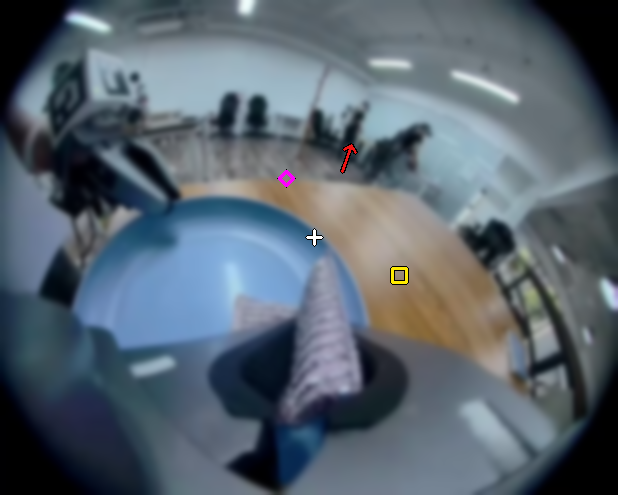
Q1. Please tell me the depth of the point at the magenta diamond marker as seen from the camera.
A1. 203.0 cm

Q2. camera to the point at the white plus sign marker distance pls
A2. 15.7 cm

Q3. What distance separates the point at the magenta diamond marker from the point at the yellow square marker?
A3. 218.2 cm

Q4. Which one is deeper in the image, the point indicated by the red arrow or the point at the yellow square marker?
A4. The point indicated by the red arrow

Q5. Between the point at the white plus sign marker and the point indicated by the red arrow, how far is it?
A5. 417.6 cm

